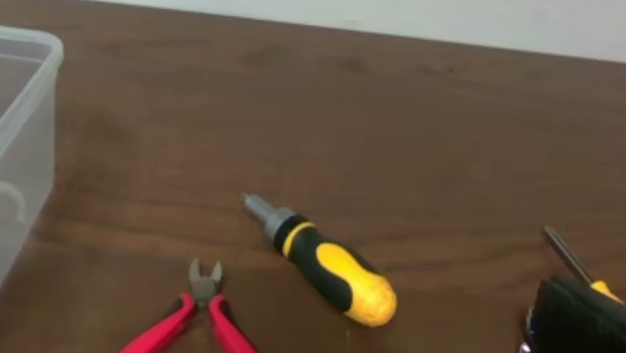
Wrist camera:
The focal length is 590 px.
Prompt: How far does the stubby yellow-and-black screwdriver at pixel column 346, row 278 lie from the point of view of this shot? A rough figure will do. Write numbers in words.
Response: Twelve inches

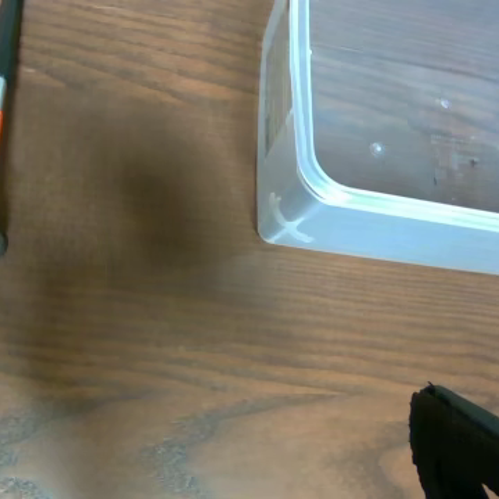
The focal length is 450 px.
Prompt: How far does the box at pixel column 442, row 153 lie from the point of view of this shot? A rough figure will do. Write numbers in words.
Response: Thirteen inches

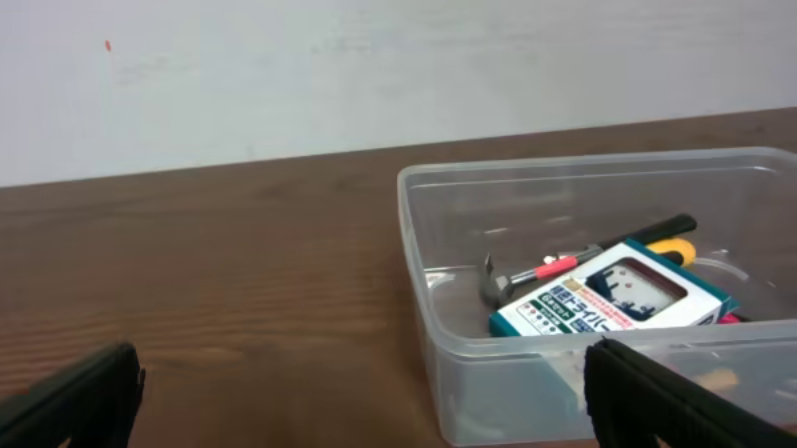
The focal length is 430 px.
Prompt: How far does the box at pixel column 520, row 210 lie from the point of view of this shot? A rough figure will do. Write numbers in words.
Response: Fourteen inches

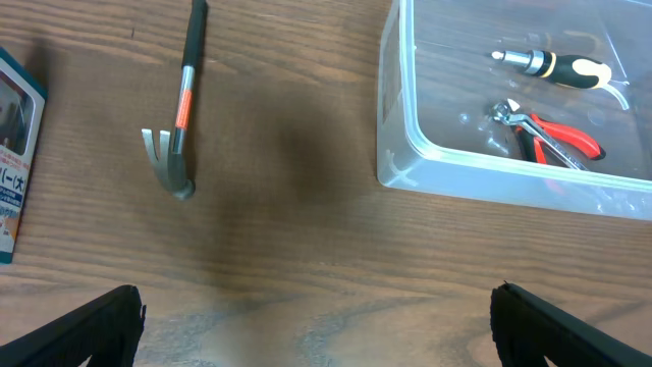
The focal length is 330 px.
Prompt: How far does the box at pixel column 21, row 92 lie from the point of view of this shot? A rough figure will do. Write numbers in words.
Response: Nine inches

